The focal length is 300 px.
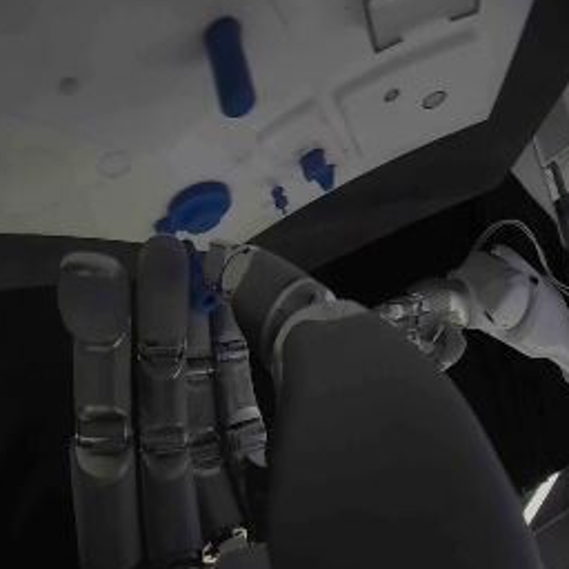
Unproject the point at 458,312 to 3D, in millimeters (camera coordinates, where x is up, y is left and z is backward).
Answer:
(-24, -248, -386)

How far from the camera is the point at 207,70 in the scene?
0.150m

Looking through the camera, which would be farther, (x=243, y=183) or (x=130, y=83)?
(x=243, y=183)

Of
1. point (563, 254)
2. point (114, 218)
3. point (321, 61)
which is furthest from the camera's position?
point (563, 254)

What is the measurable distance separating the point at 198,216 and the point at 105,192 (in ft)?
0.300

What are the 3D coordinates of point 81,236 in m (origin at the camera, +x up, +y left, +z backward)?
(0.042, 0.183, -0.241)

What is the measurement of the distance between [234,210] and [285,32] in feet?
0.677

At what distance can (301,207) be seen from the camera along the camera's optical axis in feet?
1.336

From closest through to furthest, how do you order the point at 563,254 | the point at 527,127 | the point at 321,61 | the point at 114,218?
the point at 321,61 → the point at 114,218 → the point at 527,127 → the point at 563,254

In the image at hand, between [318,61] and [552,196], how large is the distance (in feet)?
5.962

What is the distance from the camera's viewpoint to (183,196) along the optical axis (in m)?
0.262

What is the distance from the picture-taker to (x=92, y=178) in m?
0.187

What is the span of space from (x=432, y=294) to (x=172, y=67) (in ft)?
1.215

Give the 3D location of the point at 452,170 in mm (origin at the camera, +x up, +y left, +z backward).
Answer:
(160, -268, -442)

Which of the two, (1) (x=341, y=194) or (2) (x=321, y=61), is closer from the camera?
(2) (x=321, y=61)

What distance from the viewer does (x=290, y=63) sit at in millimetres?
171

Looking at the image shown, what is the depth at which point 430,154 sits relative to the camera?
36.8 cm

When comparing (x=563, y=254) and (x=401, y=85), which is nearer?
(x=401, y=85)

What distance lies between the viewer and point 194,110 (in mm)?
176

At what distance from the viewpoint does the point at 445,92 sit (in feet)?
0.766

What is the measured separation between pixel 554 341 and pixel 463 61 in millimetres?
423

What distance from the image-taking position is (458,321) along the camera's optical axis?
1.267 ft

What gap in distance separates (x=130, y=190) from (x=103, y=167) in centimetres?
3.9
